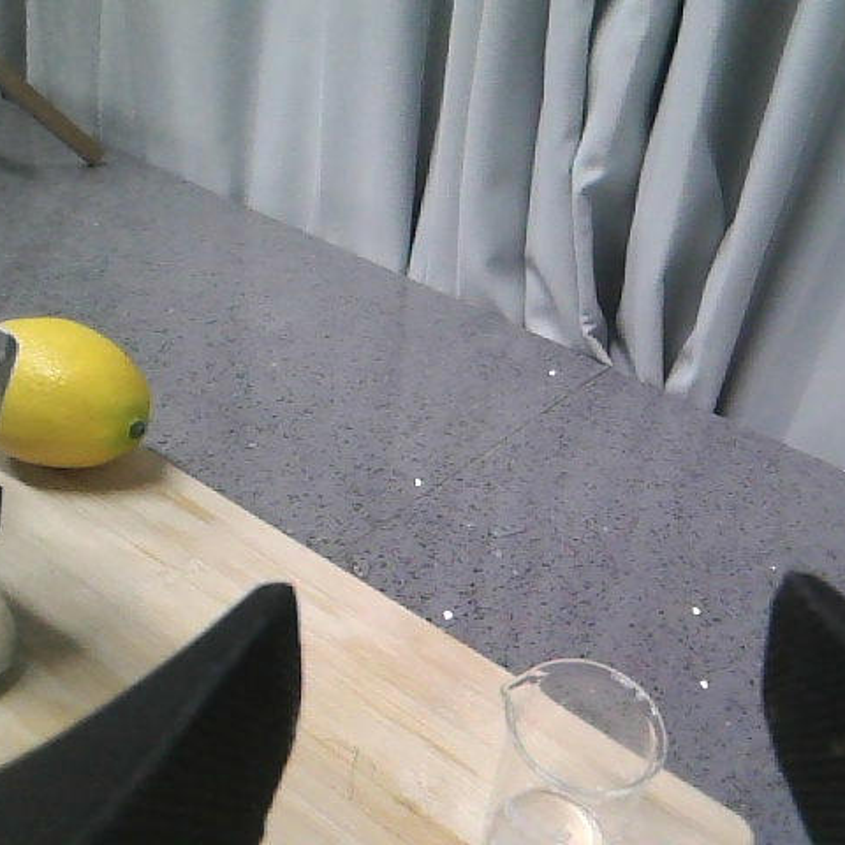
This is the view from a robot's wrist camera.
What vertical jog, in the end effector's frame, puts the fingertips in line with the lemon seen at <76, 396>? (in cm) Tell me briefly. Shift 5.5 centimeters down.
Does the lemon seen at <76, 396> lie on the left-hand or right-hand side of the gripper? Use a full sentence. For alignment with the lemon seen at <76, 396>, the direction of travel is left.
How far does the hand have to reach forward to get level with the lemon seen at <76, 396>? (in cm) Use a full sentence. The along-axis distance from the fingertips to the lemon seen at <76, 396> works out to 25.0 centimeters.
